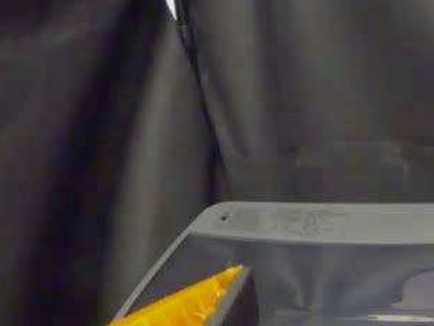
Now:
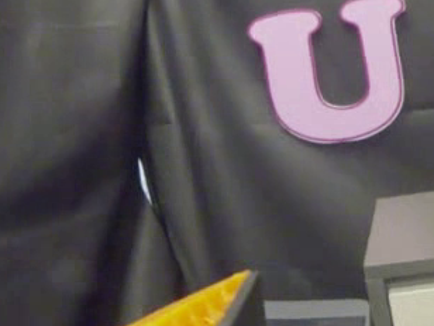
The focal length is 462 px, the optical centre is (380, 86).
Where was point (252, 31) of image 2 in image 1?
out of view
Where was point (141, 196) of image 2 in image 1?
[162, 11]
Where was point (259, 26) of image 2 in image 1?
out of view
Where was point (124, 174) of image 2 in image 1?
out of view
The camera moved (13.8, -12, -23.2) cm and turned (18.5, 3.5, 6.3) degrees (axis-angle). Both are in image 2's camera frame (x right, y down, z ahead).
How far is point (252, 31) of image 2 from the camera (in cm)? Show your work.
In image 1: out of view, so can't triangulate
Depth: about 69.4 cm
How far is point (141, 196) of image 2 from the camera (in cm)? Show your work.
In image 1: (162, 11)
Lens distortion: too large to triangulate
Depth: about 62.6 cm
